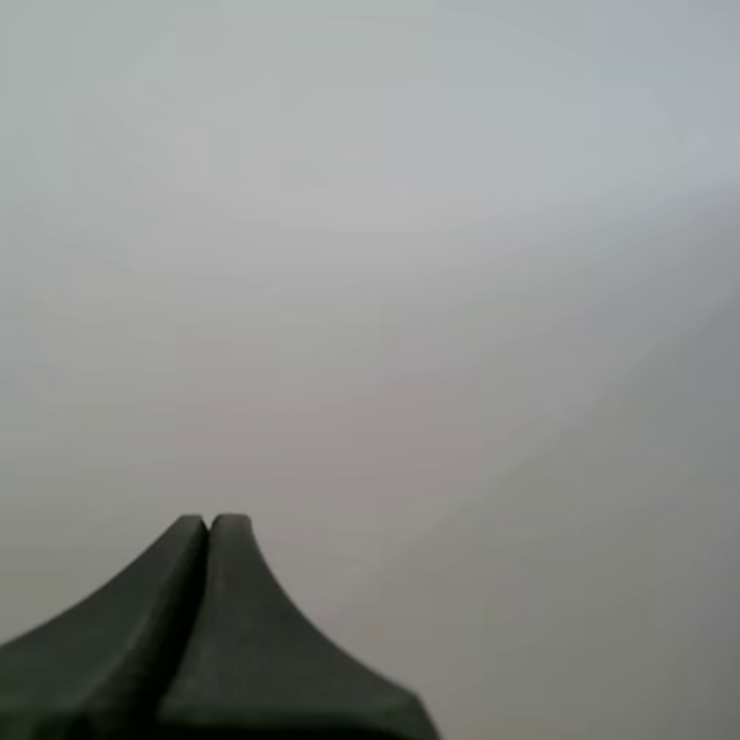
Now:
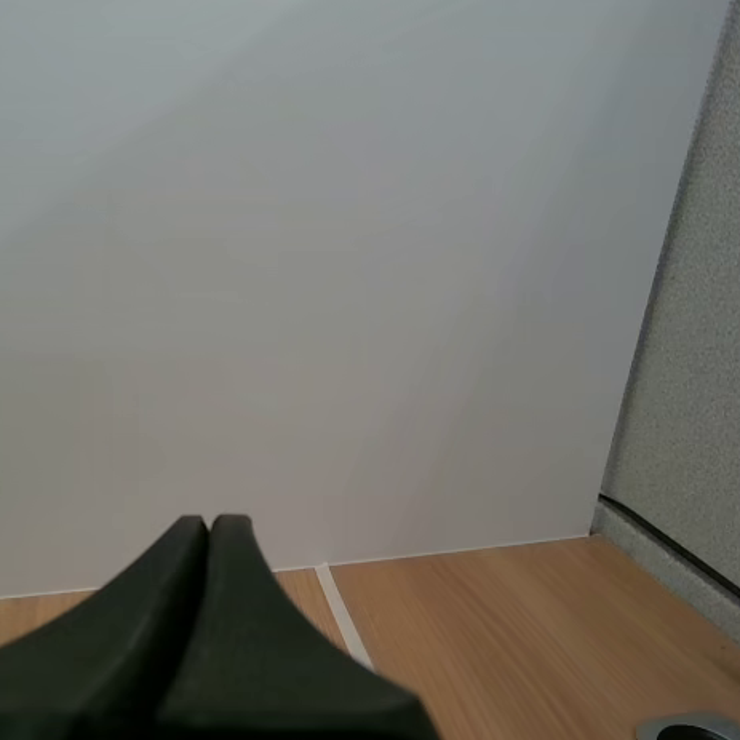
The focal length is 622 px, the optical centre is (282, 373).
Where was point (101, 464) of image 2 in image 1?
out of view
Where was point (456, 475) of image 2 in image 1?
out of view
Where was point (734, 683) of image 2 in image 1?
out of view
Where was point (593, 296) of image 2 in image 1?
out of view
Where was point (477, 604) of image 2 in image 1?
out of view
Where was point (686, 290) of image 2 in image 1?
out of view
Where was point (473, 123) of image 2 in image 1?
[622, 585]
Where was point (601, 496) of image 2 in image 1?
out of view
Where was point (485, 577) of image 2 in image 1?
out of view
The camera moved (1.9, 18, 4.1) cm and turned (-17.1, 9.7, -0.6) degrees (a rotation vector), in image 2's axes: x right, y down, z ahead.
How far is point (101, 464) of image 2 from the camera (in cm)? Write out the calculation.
Same point in image 1: out of view, so can't triangulate
Depth ≈ 45.8 cm
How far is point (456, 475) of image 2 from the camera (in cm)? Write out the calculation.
Same point in image 1: out of view, so can't triangulate
Depth ≈ 52.9 cm
